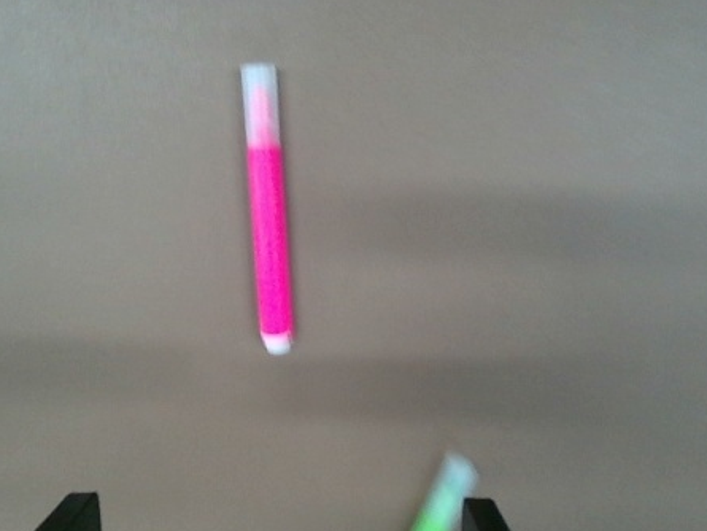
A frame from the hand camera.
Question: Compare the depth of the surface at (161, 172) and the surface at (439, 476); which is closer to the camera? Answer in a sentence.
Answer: The surface at (161, 172) and the surface at (439, 476) differ in depth, and the closer of them is the surface at (161, 172).

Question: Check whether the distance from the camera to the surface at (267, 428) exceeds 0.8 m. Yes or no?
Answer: no

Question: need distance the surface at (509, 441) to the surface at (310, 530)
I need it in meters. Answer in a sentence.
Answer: Taking depth into account, the surface at (509, 441) and the surface at (310, 530) are 0.119 m apart.

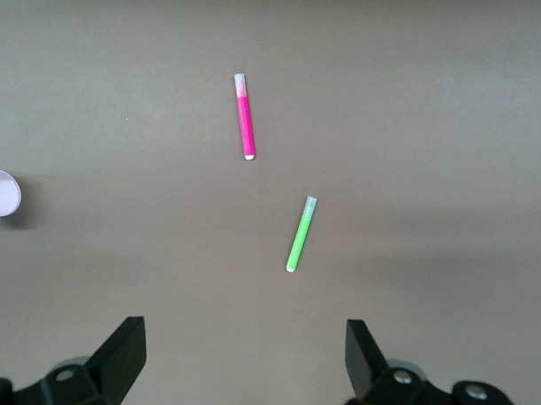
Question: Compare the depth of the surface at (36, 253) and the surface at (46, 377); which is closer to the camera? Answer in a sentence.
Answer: The surface at (36, 253) and the surface at (46, 377) differ in depth, and the closer of them is the surface at (46, 377).

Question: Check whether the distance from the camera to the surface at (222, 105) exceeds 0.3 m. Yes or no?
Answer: yes

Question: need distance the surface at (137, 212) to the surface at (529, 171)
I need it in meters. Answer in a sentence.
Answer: Taking depth into account, the surface at (137, 212) and the surface at (529, 171) are 0.646 m apart.

